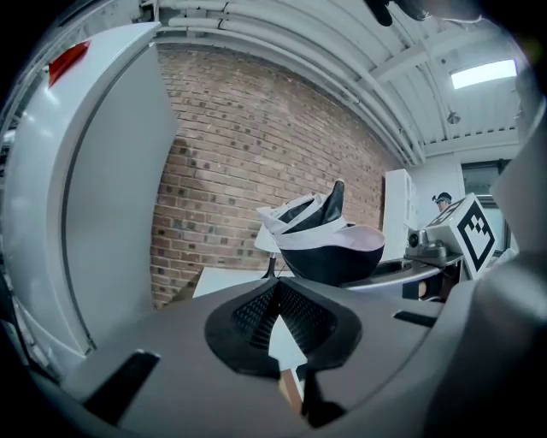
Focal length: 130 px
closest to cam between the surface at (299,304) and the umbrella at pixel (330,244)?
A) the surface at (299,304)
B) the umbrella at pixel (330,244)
A

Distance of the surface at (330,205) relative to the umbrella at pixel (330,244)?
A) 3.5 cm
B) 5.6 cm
A

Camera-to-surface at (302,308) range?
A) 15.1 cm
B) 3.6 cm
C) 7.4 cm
C

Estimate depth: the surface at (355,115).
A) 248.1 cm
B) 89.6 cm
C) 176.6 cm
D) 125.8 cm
D

